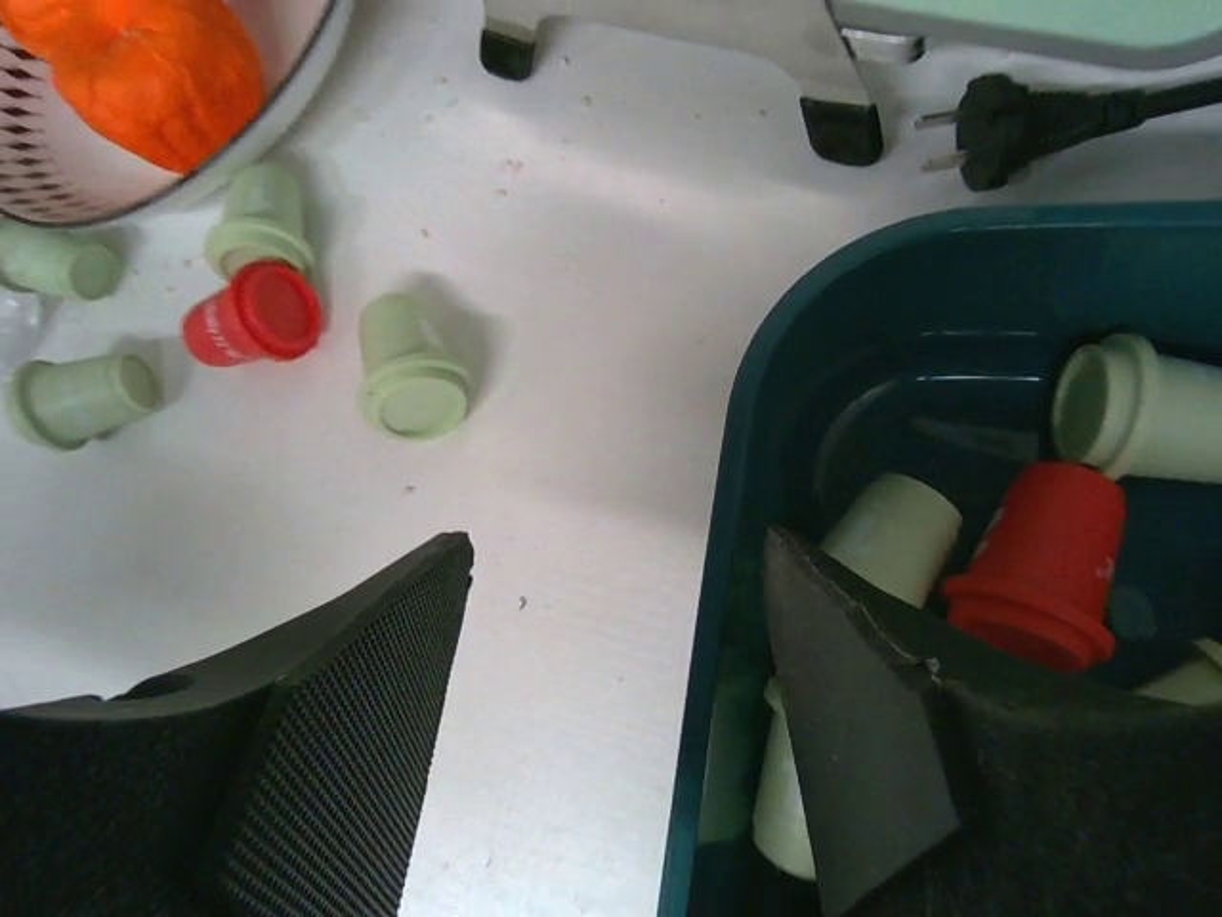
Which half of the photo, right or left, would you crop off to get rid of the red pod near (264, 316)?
Left.

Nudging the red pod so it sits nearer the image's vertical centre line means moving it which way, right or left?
Right.

